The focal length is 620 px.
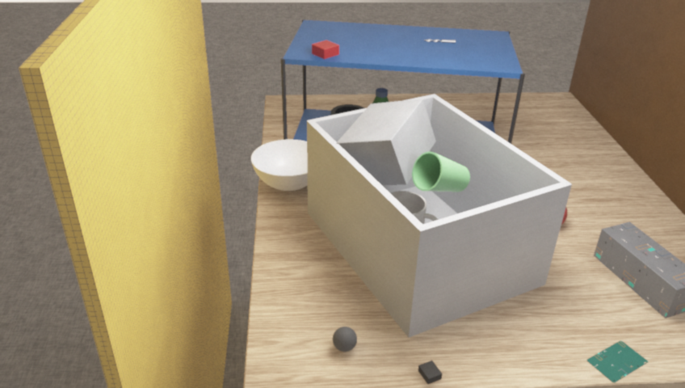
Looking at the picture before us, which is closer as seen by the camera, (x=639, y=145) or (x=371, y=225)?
(x=371, y=225)

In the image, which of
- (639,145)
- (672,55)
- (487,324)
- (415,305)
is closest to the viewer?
(415,305)

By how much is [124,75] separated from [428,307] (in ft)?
1.95

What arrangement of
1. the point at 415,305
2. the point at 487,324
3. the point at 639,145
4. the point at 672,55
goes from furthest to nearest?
the point at 639,145 → the point at 672,55 → the point at 487,324 → the point at 415,305

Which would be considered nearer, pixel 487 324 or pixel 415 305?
pixel 415 305

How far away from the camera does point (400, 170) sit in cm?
109.3

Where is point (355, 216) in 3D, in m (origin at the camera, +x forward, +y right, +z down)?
(1.102, 0.024, 0.040)

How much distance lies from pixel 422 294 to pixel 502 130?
2.679 ft

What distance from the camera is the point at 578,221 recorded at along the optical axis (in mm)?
1318

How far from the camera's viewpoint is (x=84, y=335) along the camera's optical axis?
2131 millimetres

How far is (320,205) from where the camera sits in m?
1.25

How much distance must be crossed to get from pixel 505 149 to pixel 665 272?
13.70 inches

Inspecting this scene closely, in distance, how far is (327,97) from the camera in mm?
1825

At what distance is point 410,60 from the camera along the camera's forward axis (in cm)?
137.0

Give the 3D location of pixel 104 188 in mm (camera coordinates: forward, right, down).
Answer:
(804, -309, -7)

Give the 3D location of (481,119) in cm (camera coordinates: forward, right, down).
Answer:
(172.5, 38.9, -20.8)

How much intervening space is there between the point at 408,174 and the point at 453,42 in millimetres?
501

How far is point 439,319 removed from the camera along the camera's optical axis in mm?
1044

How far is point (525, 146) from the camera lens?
1.59 metres

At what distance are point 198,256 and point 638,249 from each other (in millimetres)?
992

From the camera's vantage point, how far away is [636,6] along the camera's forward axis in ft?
4.99

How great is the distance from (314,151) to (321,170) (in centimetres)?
4.2

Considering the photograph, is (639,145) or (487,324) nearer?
(487,324)
